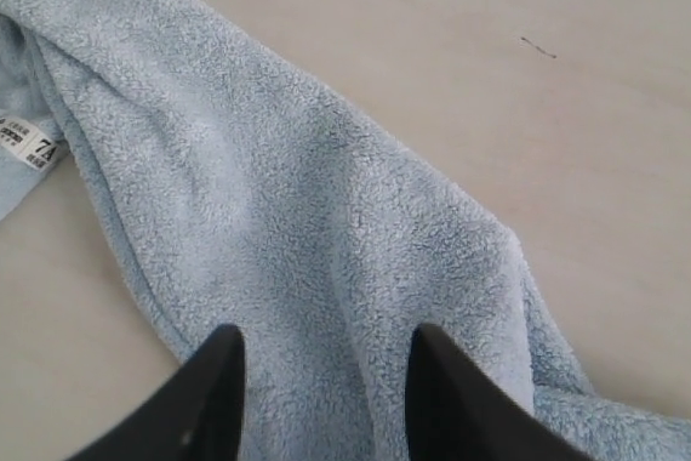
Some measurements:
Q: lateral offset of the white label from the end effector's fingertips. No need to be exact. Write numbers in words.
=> Seventeen centimetres to the left.
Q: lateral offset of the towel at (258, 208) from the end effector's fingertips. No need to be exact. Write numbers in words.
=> Three centimetres to the left.
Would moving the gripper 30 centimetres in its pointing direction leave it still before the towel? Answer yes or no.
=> No.
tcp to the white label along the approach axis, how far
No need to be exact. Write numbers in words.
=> Twenty-three centimetres.
